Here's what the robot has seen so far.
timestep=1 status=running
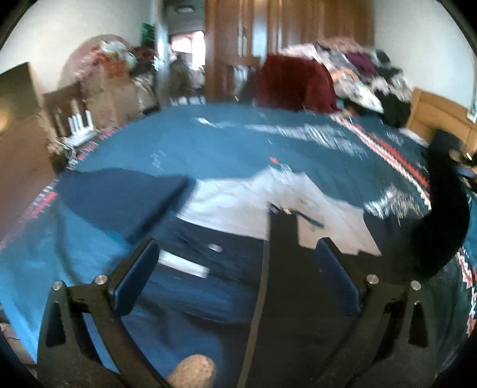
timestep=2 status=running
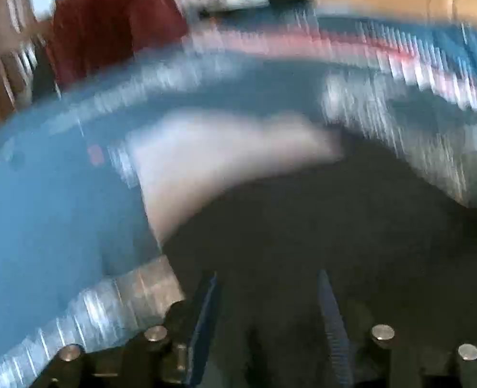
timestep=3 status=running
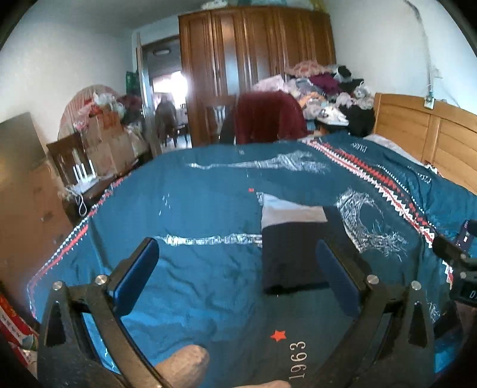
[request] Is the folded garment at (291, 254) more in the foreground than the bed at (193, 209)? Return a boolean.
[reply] True
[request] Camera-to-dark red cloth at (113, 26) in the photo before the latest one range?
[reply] 1172 mm
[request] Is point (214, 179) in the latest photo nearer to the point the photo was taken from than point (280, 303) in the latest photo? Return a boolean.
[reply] False
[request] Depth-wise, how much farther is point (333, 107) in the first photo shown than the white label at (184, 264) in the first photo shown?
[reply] 831 mm
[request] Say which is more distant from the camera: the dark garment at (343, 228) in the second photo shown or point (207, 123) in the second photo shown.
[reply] Point (207, 123) in the second photo shown
